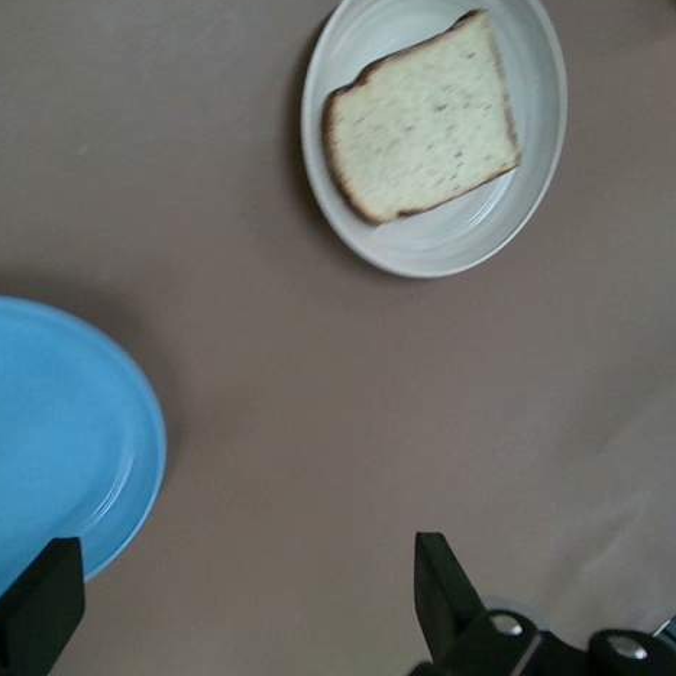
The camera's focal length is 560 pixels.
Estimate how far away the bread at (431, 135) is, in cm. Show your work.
Physical size ~ 10.2 cm
Opposite edges: (390, 55), (461, 192)
Size in pixels = sqrt((461 - 390)**2 + (192 - 55)**2) = 154 px
Depth = focal length * physical size / size in pixels = 560 * 10.2 / 154 = 37.1 cm
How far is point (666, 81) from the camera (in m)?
0.45
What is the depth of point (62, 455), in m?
0.34
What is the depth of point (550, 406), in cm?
50.1
